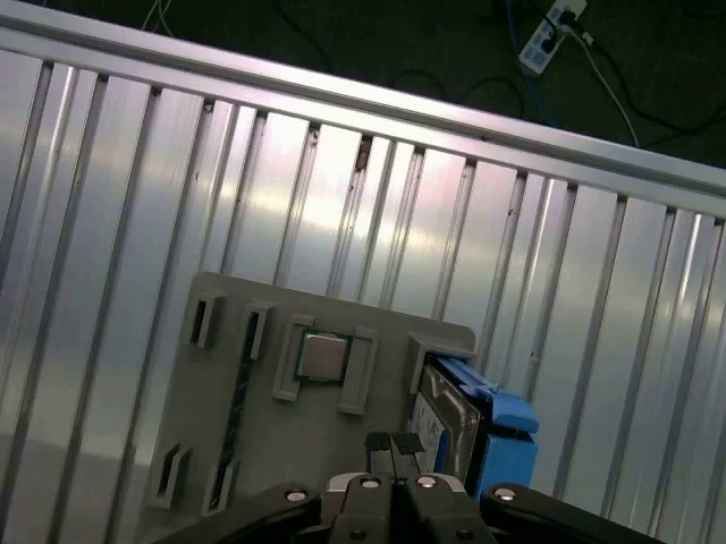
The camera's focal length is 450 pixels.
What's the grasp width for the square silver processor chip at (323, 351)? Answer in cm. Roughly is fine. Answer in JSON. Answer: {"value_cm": 3}
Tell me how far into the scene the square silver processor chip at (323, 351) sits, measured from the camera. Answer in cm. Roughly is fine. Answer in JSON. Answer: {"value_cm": 31}
